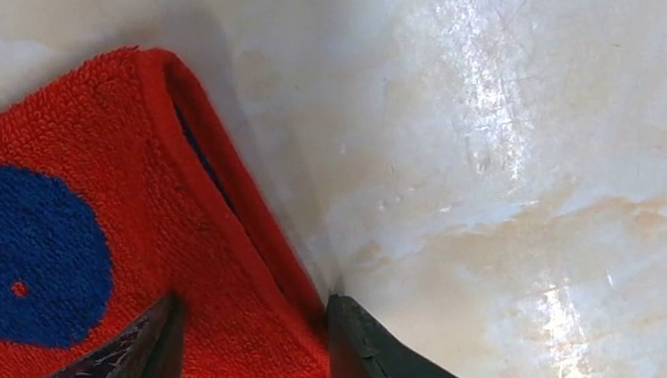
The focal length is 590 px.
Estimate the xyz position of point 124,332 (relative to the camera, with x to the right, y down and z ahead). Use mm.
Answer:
(-41, 28, 108)

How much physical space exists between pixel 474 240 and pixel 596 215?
0.03 meters

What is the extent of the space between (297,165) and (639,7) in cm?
7.4

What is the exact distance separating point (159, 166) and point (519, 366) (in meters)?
0.11

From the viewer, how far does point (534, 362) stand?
0.16 meters

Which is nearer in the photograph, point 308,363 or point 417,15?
point 417,15

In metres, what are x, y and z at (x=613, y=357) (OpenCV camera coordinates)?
(0.075, 0.045, 0.162)

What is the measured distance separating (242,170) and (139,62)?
3.2 centimetres

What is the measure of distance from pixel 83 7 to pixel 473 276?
0.353 feet

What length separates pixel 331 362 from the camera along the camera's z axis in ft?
0.45

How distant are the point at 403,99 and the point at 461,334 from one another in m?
0.07

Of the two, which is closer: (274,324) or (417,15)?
(417,15)

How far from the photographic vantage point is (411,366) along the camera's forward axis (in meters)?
0.10

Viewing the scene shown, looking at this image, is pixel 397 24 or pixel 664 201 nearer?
pixel 397 24

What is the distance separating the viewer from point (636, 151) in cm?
13.5

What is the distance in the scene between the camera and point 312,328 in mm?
147

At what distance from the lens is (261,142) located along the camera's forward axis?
0.13m

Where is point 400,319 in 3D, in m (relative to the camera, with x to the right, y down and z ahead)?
(0.017, 0.034, 0.152)

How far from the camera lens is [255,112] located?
0.13m

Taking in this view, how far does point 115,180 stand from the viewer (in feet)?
0.41

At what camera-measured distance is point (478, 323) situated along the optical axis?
154mm
